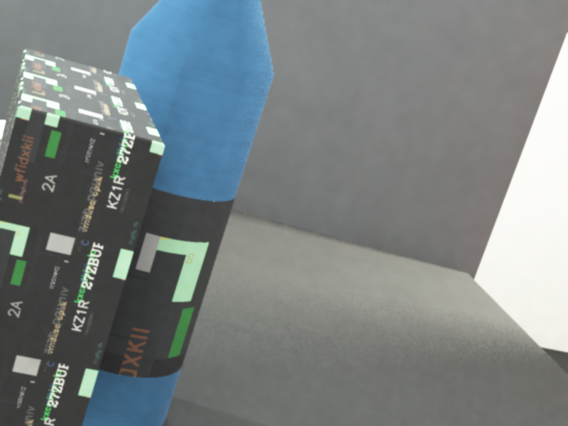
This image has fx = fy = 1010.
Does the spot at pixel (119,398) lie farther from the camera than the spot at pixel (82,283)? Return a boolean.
true
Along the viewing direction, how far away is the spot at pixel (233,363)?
about 78.5 cm
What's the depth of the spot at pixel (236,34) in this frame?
about 56.6 cm
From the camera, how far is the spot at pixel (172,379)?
about 62.7 cm
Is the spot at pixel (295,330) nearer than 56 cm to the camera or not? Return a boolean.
false
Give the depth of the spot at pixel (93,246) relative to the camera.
about 40.8 cm
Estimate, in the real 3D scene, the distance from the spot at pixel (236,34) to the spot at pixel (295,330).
about 39.7 cm
